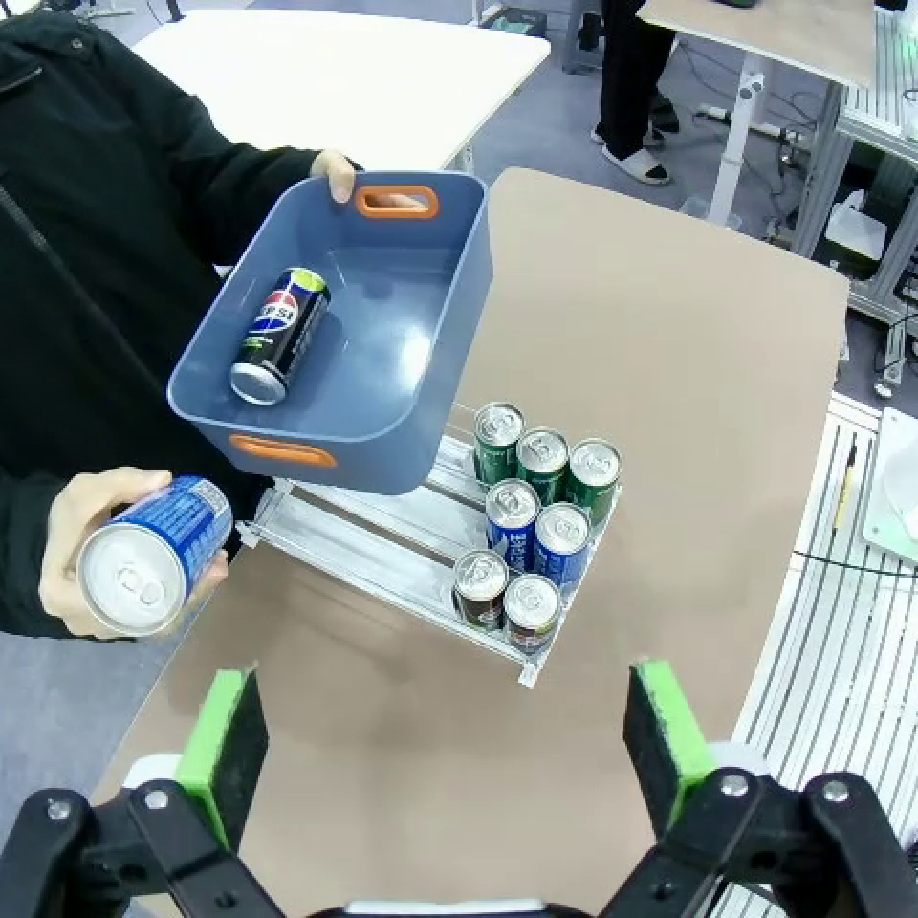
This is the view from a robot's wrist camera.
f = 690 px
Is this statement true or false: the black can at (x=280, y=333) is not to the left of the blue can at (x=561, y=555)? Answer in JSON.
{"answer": "false"}
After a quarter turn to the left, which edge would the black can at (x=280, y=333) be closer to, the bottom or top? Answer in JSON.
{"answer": "bottom"}
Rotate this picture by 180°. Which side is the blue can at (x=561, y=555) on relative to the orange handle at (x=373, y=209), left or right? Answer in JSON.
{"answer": "left"}
